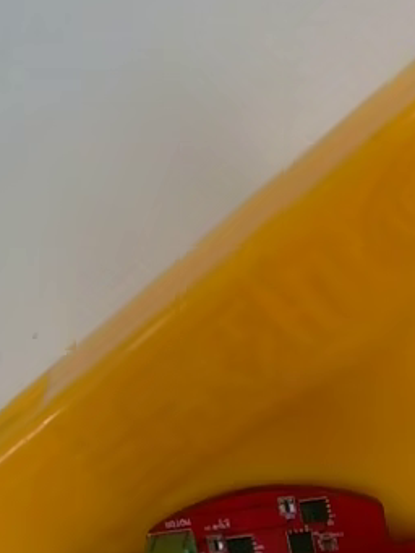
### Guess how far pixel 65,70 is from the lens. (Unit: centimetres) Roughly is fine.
12 centimetres

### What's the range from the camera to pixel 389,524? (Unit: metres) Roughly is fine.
0.14 metres

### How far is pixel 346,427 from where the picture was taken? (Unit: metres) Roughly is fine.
0.13 metres

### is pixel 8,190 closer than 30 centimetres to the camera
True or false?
true

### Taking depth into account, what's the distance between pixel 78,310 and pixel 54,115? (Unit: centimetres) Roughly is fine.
4 centimetres

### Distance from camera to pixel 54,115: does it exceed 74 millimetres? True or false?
true

